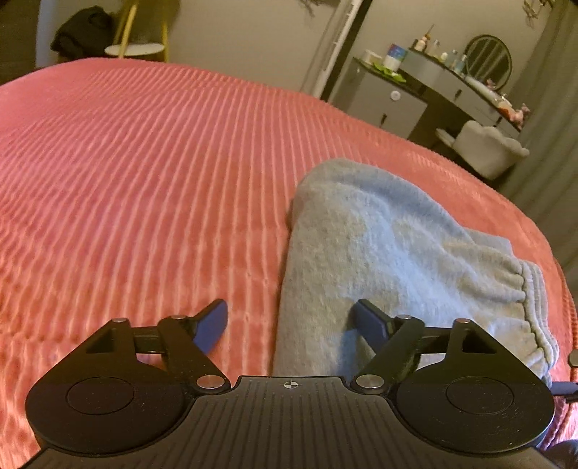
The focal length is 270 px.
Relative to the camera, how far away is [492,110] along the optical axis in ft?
3.92

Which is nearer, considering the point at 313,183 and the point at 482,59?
the point at 313,183

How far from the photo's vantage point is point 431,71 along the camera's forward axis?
1123 mm

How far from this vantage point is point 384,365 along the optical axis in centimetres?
7.0

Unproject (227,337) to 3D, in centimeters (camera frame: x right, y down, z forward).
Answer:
(-4.2, 6.1, 16.3)

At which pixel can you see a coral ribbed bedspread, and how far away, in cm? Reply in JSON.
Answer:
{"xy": [145, 180], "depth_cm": 22.2}

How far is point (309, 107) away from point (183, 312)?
1.449ft

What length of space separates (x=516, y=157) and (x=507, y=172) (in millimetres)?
311

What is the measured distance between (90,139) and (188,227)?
183 millimetres

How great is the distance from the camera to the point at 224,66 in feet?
5.02

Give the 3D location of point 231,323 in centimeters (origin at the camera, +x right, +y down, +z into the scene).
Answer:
(-4.1, 5.3, 17.0)

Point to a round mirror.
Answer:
[488,61]

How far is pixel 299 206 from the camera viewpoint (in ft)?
0.72

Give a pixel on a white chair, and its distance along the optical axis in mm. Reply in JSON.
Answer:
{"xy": [484, 148], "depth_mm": 1154}

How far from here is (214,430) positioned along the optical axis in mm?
47

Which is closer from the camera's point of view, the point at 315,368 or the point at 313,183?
the point at 315,368

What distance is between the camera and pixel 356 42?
131.2cm

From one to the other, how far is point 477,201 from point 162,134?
590mm

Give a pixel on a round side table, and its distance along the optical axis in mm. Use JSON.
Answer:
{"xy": [136, 51], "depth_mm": 1102}

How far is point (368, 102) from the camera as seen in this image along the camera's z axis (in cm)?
125.1

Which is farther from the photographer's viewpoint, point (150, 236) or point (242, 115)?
point (242, 115)
